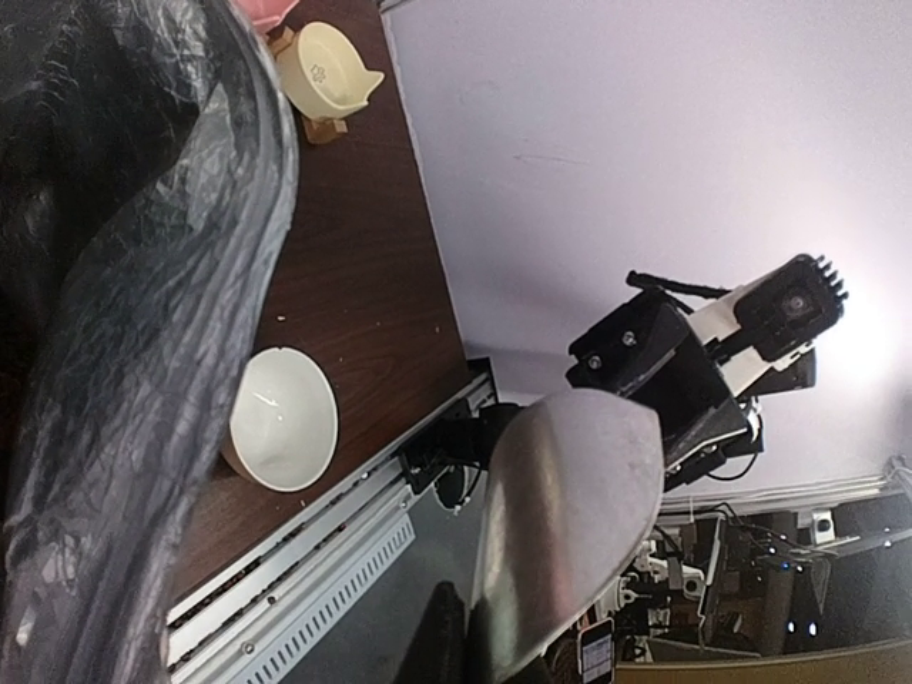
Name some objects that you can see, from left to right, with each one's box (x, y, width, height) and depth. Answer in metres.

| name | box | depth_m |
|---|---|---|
| white bowl | [222, 348, 116, 144] | 0.415 |
| wooden block | [268, 26, 27, 31] | 0.426 |
| white bowl | [276, 21, 109, 100] | 0.505 |
| wooden block | [302, 117, 46, 28] | 0.503 |
| smartphone | [577, 618, 37, 66] | 0.705 |

